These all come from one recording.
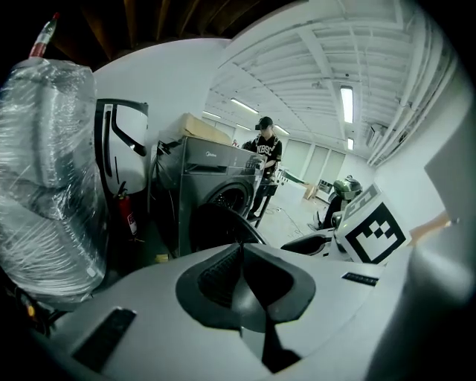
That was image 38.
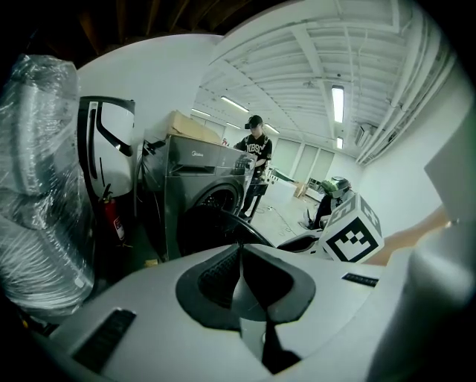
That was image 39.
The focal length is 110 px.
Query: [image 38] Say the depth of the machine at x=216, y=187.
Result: 0.50 m.
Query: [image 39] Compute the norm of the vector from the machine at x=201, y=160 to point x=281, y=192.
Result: 3.31 m.
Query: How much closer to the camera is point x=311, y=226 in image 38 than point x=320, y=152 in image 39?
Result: 2.45 m.
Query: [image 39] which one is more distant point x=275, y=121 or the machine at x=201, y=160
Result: Point x=275, y=121.
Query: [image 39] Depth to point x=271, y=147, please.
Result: 1.50 m.
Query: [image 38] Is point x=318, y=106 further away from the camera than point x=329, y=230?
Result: Yes.
